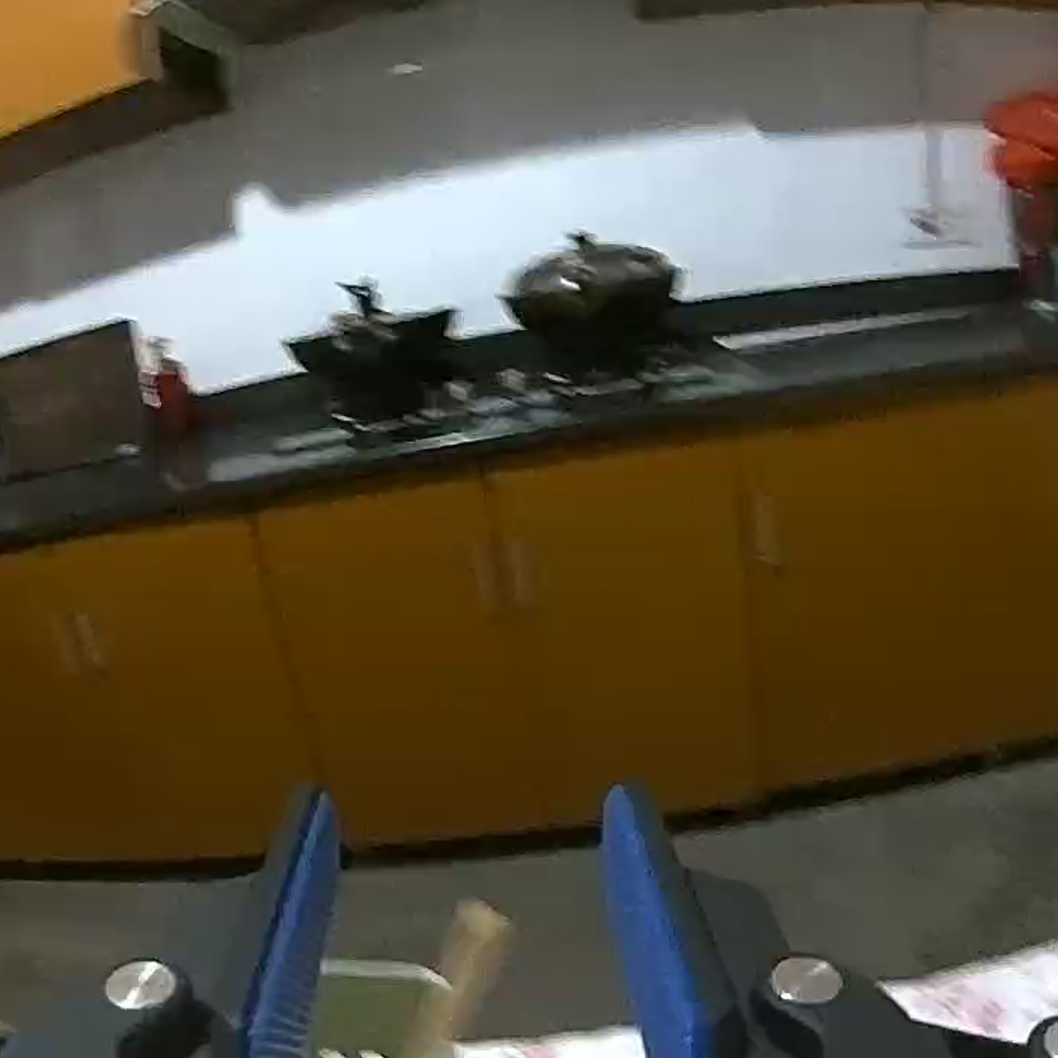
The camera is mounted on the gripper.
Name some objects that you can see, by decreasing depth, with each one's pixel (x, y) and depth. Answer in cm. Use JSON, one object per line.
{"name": "wooden cabinet", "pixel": [183, 707], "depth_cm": 157.1}
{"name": "wooden cabinet", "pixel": [400, 641], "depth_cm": 148.9}
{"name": "wooden cabinet", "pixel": [624, 570], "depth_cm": 141.4}

